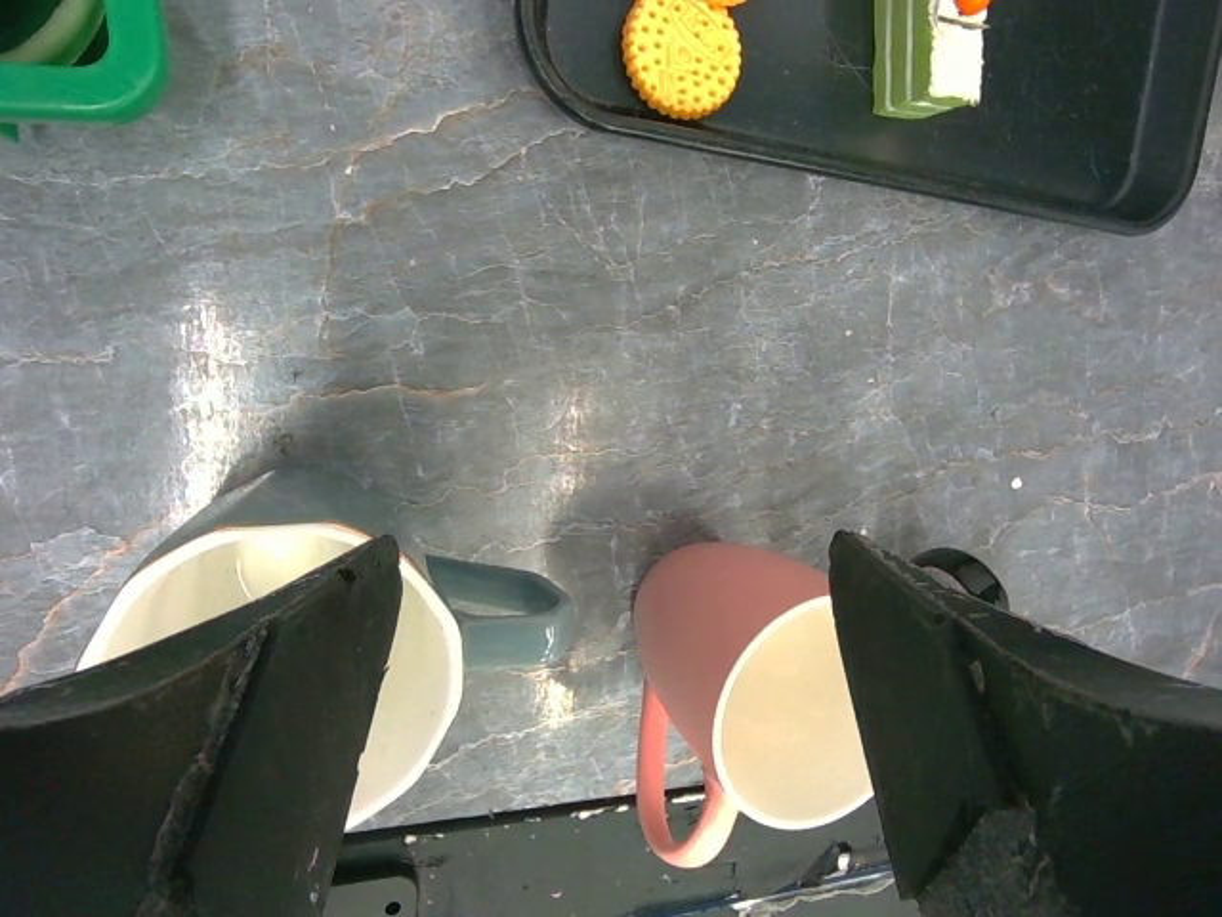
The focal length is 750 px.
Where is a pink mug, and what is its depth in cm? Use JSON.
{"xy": [732, 619], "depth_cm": 24.7}
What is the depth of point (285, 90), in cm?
25.1
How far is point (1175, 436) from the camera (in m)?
0.431
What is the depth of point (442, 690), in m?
0.191
